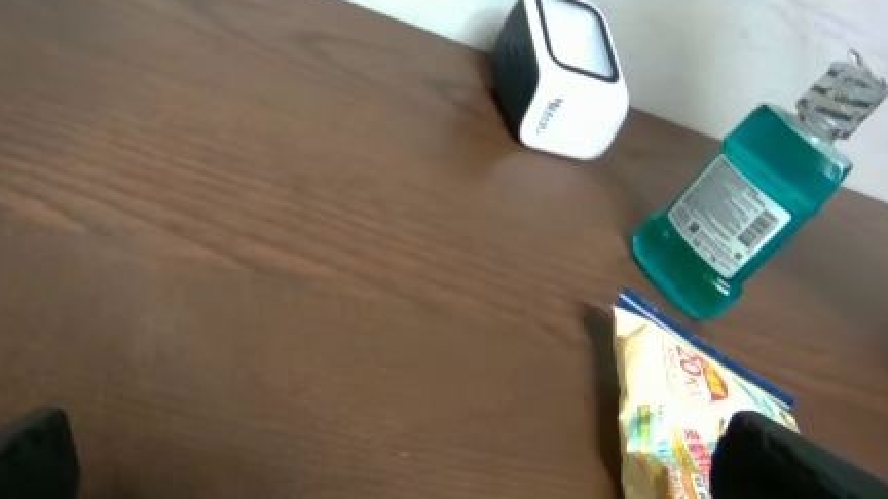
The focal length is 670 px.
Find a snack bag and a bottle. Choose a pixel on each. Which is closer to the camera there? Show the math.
Snack bag: pixel (685, 387), depth: about 32.1 cm
Bottle: pixel (778, 171), depth: about 38.1 cm
Comparison: 32.1 < 38.1
Answer: snack bag
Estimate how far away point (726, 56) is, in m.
0.661
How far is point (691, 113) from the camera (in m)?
0.701
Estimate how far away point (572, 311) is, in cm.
39.7
